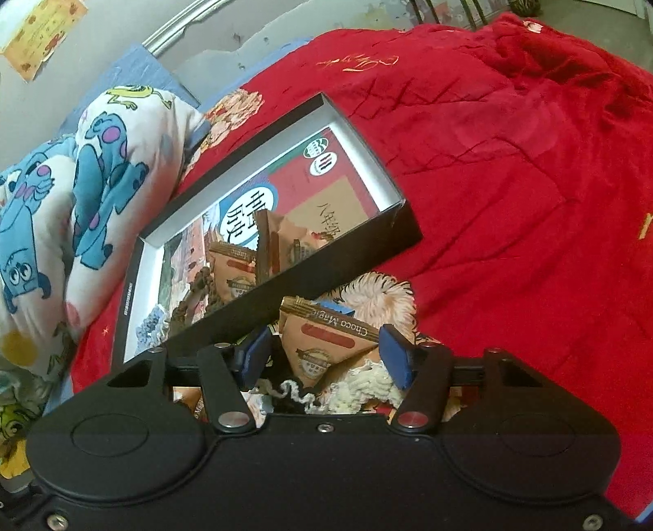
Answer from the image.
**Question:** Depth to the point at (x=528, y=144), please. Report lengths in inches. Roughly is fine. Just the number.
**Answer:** 7

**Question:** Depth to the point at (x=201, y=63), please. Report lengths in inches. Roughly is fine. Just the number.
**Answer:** 37

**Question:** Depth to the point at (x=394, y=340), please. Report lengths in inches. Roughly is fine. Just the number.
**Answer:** 4

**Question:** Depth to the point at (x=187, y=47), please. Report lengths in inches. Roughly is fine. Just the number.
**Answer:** 35

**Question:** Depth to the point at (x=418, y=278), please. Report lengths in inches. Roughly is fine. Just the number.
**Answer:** 7

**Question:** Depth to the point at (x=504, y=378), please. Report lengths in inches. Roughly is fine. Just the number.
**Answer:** 3

